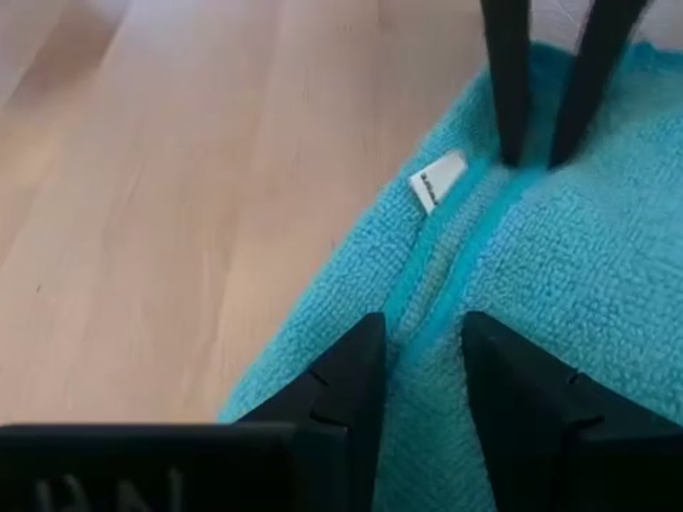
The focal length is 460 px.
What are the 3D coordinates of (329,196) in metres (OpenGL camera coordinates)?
(-0.003, 0.018, -0.146)

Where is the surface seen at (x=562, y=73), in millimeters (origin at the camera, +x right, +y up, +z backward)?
(71, 58, -141)

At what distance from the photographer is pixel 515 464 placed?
7.2cm

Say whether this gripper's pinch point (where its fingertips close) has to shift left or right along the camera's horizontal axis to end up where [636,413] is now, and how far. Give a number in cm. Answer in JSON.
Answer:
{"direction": "right", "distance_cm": 2.0}

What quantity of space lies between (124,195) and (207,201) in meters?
0.036

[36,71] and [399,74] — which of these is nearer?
[399,74]

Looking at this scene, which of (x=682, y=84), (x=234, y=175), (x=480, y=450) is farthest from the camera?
(x=234, y=175)

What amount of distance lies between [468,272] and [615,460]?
2.82 inches

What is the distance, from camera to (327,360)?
0.263ft

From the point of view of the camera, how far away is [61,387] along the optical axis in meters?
0.138

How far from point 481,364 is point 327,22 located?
0.165m

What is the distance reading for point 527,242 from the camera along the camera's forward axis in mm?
114

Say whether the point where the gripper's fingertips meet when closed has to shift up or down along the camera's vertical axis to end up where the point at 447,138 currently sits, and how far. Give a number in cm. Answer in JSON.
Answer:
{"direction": "up", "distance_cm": 5.6}

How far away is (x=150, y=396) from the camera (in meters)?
0.128

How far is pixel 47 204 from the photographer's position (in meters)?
0.184

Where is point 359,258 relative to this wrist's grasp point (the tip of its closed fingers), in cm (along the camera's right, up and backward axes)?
(-1.5, 2.0, -1.6)

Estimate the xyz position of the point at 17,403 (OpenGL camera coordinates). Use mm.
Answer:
(-93, -42, -139)

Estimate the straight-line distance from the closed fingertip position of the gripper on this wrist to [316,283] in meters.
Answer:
0.033

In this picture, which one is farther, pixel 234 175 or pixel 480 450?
pixel 234 175

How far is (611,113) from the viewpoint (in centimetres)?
12.9

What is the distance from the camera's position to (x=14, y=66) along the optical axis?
251mm

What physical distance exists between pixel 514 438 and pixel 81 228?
0.160 meters

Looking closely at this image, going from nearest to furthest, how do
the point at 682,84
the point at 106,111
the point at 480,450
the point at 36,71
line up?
the point at 480,450 < the point at 682,84 < the point at 106,111 < the point at 36,71

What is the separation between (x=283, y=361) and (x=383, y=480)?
0.036m

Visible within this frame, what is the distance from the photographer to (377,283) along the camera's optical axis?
4.77 inches

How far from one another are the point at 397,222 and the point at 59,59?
213mm
